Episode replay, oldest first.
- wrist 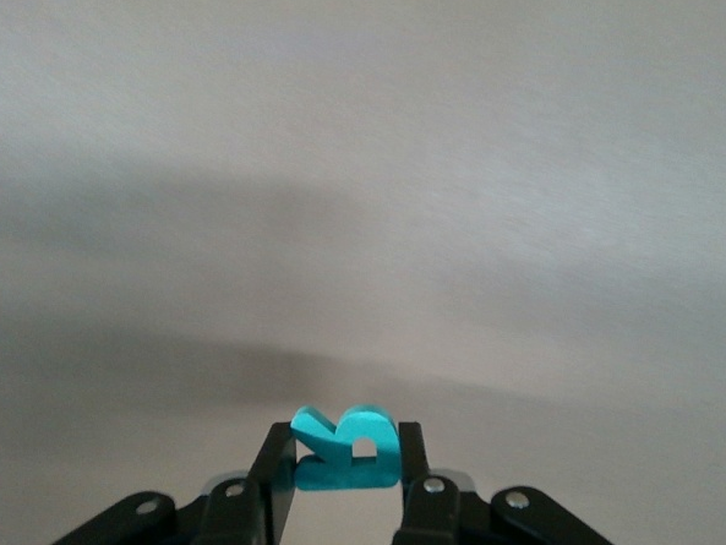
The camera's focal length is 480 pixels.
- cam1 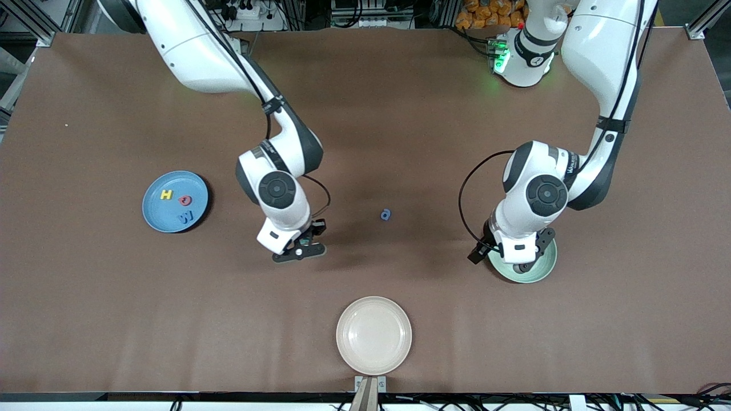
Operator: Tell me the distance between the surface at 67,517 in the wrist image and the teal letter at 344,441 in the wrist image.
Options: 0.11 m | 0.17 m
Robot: 0.17 m
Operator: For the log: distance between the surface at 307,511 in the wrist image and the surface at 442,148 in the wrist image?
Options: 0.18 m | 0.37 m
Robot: 0.18 m
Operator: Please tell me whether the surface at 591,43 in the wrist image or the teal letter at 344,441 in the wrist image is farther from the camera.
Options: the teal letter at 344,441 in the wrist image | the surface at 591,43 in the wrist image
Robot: the surface at 591,43 in the wrist image
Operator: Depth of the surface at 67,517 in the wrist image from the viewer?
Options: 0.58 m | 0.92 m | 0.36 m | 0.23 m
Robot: 0.23 m
